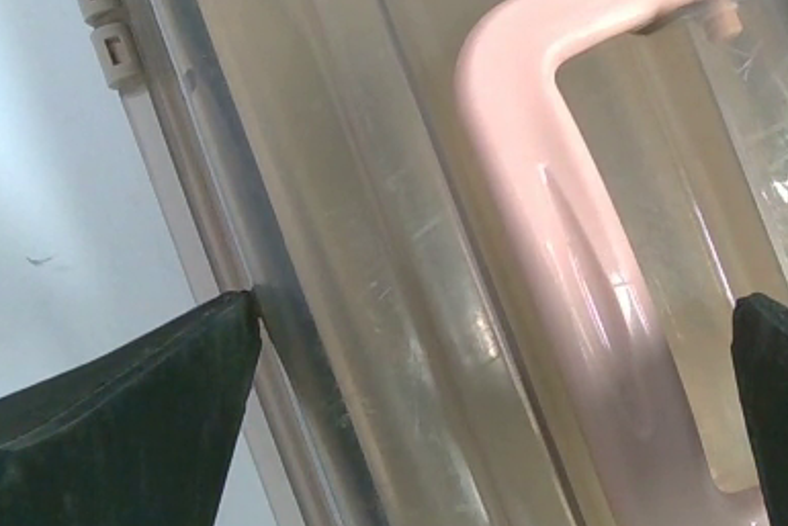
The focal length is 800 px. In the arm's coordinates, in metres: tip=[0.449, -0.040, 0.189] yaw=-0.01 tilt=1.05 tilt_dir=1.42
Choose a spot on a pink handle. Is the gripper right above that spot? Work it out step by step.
Pink handle: pixel (592, 303)
Where the gripper would land: (491, 312)
Gap right in the picture ≈ 0.011 m
Gap up in the picture ≈ 0.000 m
Picture right, in the arm's axes = (cos(yaw), sin(yaw)) = (cos(-0.01), sin(-0.01)) = (1.000, -0.010)
Picture up, in the arm's axes = (-sin(yaw), cos(yaw)) = (0.010, 1.000)
Move = gap right × picture right + gap up × picture up = 0.011 × (1.000, -0.010) + 0.000 × (0.010, 1.000) = (0.011, 0.000) m
Goal = tip + move = (0.449, -0.040) + (0.011, 0.000) = (0.460, -0.040) m
Distance to move = √(0.011² + 0.000²) = 0.011 m
Lined up (within 0.02 m)? 0.011 < 0.02, so yes
